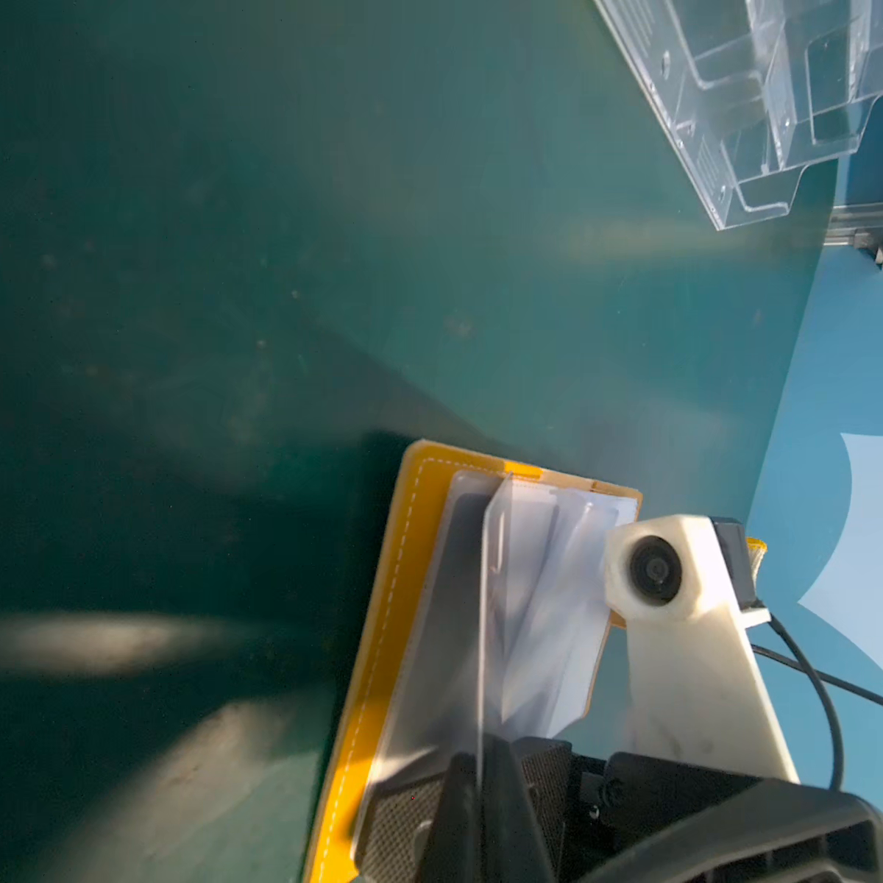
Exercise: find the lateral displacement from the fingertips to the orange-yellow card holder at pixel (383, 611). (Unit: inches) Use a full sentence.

The TCP must translate sideways to align with the orange-yellow card holder at pixel (383, 611), by 0.7 in to the left.

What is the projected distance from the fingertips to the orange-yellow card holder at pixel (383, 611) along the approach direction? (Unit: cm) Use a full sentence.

Along the gripper's pointing direction, the orange-yellow card holder at pixel (383, 611) lies ahead of the fingertips by 2.3 cm.

